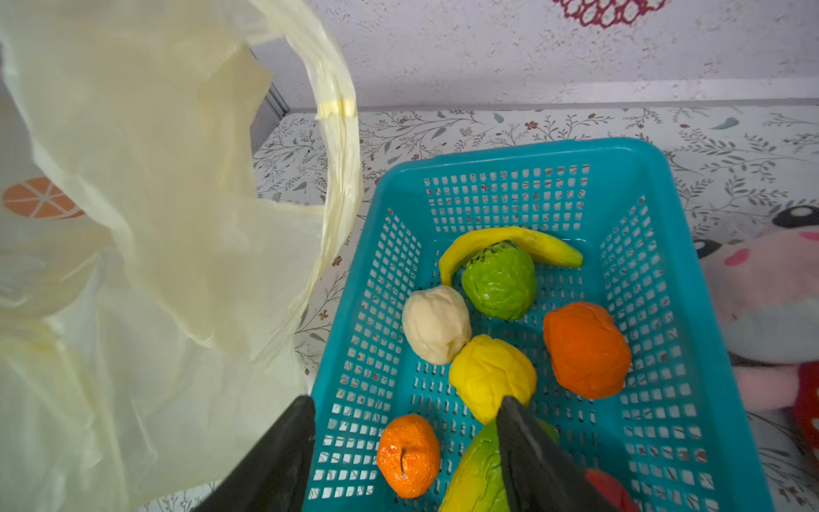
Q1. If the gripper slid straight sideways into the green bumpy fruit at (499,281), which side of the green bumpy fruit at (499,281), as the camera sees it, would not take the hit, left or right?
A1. Right

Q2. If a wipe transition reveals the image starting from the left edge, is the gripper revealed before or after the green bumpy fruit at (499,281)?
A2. Before

